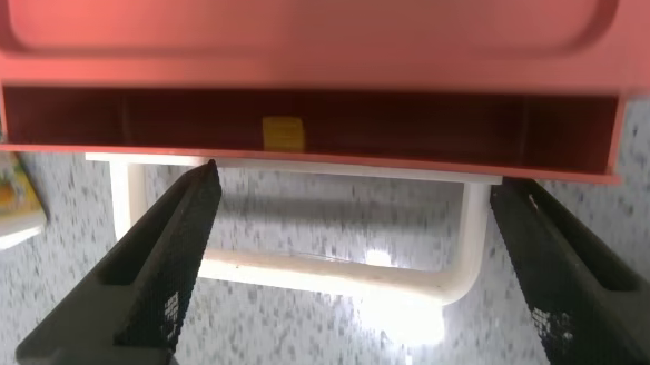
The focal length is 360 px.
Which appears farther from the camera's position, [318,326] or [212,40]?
[318,326]

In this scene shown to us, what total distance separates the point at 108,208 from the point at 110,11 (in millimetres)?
139

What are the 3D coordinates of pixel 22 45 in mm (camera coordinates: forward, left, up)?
(104, 87, 40)

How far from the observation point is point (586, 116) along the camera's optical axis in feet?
0.322

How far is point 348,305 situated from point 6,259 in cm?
22.2

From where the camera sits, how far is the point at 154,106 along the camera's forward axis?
163 millimetres

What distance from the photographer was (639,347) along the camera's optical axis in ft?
0.195

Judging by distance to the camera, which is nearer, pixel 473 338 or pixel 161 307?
pixel 161 307

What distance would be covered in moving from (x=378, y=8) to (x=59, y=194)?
21.4cm

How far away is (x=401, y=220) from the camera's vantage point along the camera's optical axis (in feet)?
0.561

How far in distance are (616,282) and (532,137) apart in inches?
2.83

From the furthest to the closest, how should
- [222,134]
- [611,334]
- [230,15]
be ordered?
[222,134] → [230,15] → [611,334]

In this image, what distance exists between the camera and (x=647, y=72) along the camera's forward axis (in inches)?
2.94

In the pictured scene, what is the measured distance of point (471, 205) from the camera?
134 mm

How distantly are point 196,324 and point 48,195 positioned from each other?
0.116 meters

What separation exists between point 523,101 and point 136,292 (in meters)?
0.145

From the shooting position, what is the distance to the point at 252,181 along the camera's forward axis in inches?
7.25

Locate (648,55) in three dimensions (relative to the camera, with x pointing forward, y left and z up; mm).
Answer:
(75, -66, 26)

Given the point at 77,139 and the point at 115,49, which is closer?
the point at 115,49

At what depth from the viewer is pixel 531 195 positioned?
0.097 metres

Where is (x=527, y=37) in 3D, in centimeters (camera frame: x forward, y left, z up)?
(7.9, -4.4, 3.2)

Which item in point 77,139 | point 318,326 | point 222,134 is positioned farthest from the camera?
point 318,326

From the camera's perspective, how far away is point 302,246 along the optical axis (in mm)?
183
